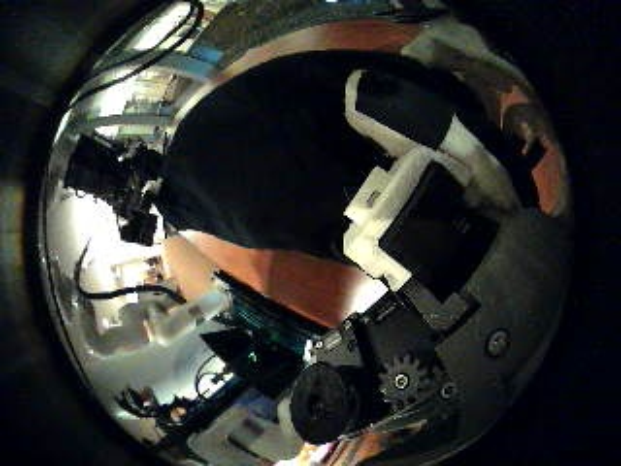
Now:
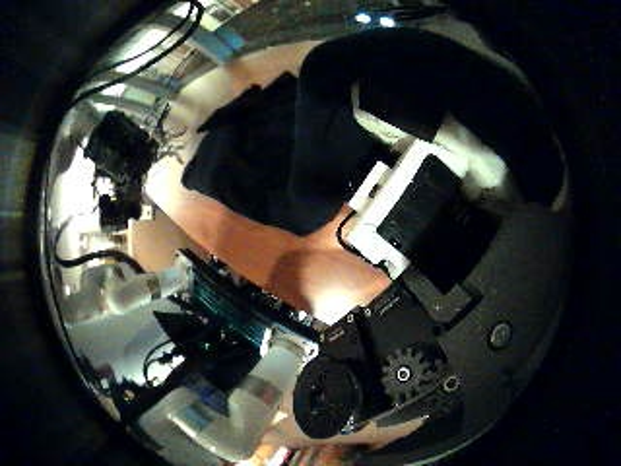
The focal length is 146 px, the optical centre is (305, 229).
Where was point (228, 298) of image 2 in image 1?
[266, 313]
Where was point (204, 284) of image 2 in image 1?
[243, 302]
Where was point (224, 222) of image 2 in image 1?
[248, 253]
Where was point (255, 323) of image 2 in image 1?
[295, 335]
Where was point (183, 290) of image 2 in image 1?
[224, 309]
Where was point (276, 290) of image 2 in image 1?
[311, 313]
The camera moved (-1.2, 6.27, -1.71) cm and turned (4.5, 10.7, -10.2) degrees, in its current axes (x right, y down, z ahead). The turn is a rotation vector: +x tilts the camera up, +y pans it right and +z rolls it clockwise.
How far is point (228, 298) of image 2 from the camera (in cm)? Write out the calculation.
Match in image 1: (266, 313)
Lens distortion: too large to triangulate
Depth by eye ≈ 37.4 cm
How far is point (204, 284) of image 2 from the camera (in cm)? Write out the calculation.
Match in image 1: (243, 302)
Lens distortion: too large to triangulate
Depth by eye ≈ 40.6 cm
